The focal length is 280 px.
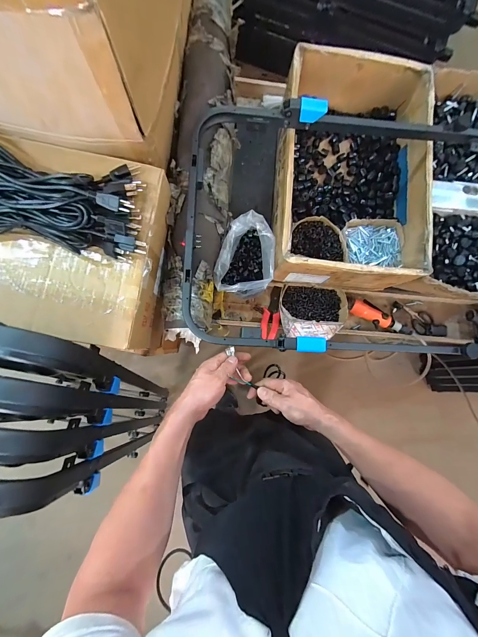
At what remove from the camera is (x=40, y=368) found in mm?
402

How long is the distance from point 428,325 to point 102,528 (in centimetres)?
91.9

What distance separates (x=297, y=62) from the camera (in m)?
0.64

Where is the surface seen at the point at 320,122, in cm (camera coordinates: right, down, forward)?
(23.0, -55.5, 79.2)

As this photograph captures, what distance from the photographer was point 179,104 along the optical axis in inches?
24.48

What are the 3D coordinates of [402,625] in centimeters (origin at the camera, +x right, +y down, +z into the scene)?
(12.5, 23.5, 21.4)

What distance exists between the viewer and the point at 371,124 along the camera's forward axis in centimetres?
80.7

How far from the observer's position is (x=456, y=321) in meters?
0.87

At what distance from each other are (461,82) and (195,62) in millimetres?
740

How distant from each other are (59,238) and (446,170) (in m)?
1.00

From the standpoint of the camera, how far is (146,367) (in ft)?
4.27

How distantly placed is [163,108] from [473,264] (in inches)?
34.48

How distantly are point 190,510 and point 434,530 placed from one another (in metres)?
0.35

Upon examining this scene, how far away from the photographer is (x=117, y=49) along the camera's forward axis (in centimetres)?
35.6

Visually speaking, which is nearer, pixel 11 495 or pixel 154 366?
pixel 11 495

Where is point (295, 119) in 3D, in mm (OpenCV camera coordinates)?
(118, -416, 583)

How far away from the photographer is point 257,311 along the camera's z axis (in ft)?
2.67

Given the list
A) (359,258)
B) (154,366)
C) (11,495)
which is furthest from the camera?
(154,366)

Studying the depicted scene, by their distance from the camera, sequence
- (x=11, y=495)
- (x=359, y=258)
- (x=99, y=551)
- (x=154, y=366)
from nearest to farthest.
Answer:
(x=99, y=551) < (x=11, y=495) < (x=359, y=258) < (x=154, y=366)

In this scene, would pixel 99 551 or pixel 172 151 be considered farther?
pixel 172 151

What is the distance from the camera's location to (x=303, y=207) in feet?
2.54

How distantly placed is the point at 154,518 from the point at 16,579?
5.425ft

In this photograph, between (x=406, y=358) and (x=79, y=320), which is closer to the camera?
(x=79, y=320)
